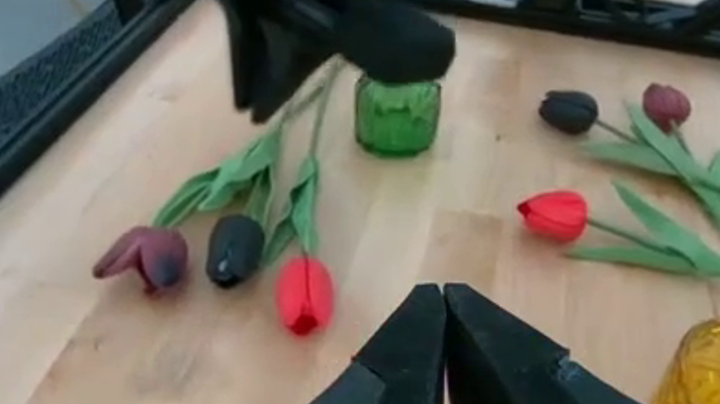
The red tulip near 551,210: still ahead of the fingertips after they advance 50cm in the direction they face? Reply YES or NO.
NO.
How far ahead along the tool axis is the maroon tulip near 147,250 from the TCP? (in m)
0.233m.
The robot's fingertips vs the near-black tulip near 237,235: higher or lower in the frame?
Lower.
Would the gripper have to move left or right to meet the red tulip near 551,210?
Right.
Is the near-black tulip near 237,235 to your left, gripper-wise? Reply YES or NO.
YES.
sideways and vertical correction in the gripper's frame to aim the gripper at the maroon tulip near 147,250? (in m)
0.155m left; 0.086m down.
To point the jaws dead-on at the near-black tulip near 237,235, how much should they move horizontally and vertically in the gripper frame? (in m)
0.104m left; 0.082m down.
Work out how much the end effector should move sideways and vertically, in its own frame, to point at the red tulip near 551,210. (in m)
0.100m right; 0.077m down.
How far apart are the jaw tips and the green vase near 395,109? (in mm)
350mm.
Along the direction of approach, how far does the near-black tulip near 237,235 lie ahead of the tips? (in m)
0.248m.
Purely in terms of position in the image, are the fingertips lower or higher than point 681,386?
Higher.
